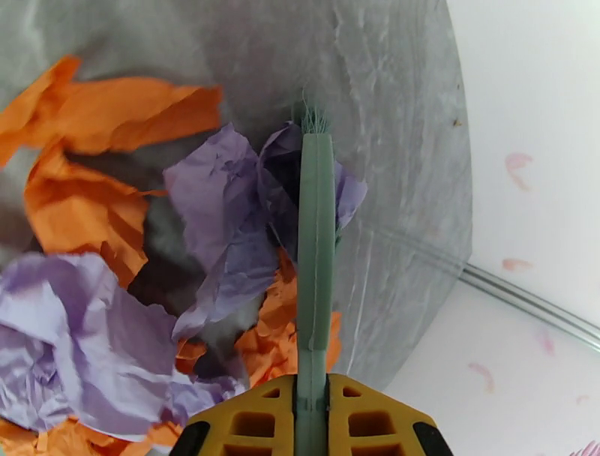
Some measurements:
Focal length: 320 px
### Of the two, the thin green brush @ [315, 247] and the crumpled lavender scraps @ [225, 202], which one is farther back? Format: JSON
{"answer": "crumpled lavender scraps"}

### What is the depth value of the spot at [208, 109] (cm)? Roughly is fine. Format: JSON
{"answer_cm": 12}

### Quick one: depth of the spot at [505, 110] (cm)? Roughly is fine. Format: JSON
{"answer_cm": 27}

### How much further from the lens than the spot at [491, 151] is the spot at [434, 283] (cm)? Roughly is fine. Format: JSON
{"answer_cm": 9}

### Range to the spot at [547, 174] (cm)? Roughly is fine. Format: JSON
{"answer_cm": 29}

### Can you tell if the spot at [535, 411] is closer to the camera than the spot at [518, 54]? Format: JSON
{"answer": false}

